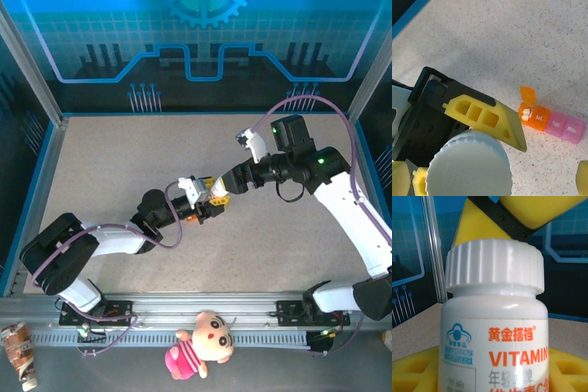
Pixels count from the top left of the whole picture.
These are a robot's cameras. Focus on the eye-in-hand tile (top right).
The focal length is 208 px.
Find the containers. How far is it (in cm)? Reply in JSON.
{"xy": [551, 121], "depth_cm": 35.1}
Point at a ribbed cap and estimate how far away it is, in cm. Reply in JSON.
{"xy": [469, 174], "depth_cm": 9.6}
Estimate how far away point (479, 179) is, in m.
0.096
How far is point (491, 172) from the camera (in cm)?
9.6
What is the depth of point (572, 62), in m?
0.395
